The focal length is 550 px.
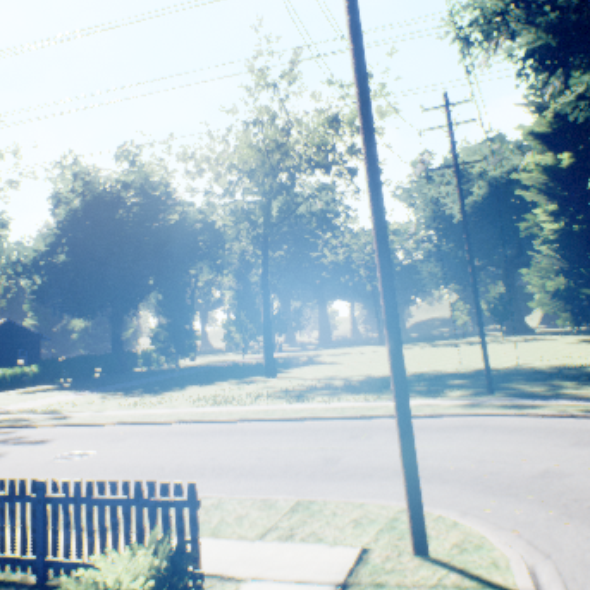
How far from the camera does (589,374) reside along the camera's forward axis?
26191 millimetres

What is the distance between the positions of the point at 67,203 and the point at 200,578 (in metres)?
52.2

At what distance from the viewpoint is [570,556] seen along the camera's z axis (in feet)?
24.3

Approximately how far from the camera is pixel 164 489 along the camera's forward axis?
717cm

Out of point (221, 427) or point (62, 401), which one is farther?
point (62, 401)

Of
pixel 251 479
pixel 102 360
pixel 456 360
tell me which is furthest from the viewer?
pixel 102 360

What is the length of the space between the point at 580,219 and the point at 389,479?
4396 cm

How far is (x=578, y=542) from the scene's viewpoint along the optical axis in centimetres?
780

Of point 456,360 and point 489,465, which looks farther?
point 456,360

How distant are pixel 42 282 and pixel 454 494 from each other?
56.1 metres

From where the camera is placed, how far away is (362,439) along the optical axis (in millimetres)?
15478

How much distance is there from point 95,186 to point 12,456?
43254mm

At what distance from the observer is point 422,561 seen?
24.0ft

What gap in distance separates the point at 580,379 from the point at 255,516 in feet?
64.7

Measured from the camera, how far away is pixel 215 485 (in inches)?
468

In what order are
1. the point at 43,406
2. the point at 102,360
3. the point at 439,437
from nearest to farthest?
the point at 439,437
the point at 43,406
the point at 102,360

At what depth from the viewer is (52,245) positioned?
52.7 metres

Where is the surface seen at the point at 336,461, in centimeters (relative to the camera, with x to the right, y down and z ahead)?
(88, 372, 1317)

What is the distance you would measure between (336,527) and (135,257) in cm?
5601

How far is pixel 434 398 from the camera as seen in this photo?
2235 cm

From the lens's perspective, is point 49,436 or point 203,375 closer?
point 49,436

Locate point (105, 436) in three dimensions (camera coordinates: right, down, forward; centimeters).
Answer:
(-664, 479, 1929)

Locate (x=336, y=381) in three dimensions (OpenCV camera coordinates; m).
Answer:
(2.21, 4.72, 32.47)
